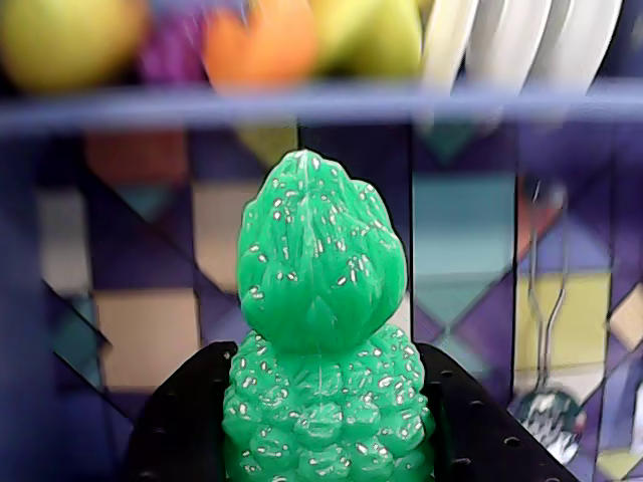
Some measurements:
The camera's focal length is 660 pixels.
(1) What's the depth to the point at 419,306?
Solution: approximately 35.1 cm
